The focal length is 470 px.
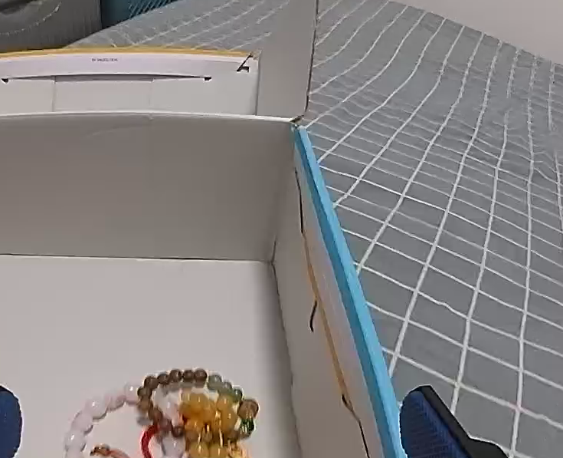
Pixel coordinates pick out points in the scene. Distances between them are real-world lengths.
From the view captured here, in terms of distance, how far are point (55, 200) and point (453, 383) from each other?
0.30 m

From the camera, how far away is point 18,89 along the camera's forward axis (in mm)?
454

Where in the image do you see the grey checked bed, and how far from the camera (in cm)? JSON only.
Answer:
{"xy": [547, 261], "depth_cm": 44.4}

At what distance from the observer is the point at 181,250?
0.34 meters

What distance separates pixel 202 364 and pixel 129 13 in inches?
36.70

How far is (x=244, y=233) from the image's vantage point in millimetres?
339

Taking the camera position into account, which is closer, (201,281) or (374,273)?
(201,281)

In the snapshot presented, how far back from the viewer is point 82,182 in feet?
0.96

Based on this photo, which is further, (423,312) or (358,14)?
(358,14)

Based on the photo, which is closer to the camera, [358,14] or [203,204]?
[203,204]

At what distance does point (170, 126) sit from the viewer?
0.914ft

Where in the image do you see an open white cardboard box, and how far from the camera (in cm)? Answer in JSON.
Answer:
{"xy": [66, 176], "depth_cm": 28.8}

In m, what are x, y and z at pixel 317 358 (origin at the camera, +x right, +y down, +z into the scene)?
(0.019, 0.064, 0.230)

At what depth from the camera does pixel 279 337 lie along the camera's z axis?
30.7 centimetres

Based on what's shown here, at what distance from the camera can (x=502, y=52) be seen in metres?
0.99

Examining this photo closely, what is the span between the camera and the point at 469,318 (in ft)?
1.16

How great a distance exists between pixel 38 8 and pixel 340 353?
86.8 centimetres

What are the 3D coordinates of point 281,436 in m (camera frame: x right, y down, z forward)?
(0.002, 0.117, 0.251)

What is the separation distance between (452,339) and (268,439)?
16.2cm
